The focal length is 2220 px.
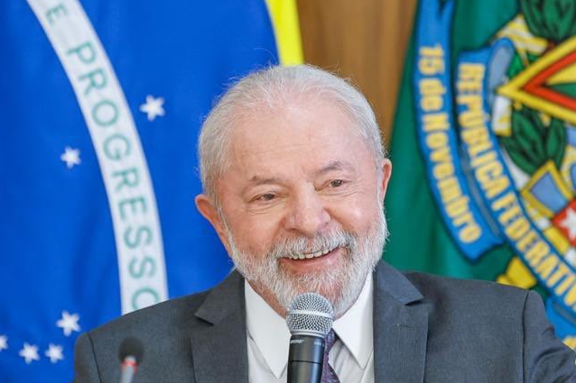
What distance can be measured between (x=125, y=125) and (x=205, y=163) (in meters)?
2.04

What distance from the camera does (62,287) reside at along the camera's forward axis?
23.3 feet

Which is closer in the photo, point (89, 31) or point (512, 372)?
point (512, 372)

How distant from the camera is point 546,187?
663 cm

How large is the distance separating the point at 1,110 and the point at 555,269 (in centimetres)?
188

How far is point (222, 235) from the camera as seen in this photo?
5.09 metres

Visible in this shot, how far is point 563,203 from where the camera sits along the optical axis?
21.7 ft

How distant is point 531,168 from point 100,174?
1387mm

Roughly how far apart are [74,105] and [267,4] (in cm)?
71

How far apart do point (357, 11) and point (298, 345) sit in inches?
146

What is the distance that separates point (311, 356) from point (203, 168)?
61.3 inches

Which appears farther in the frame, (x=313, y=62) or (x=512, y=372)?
(x=313, y=62)

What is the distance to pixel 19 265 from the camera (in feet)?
23.3

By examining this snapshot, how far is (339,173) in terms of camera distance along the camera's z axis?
473 centimetres

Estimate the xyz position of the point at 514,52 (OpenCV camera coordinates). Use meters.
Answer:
(0.68, -0.42, 6.68)

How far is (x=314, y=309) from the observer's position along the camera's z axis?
3.78 metres

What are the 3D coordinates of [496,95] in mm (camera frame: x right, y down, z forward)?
(627, -288, 6689)

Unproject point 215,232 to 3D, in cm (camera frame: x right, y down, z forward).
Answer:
(-23, 13, 694)

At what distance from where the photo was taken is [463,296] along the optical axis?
4.94 metres

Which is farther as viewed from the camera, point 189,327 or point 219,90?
point 219,90

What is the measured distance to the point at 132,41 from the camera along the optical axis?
7068mm
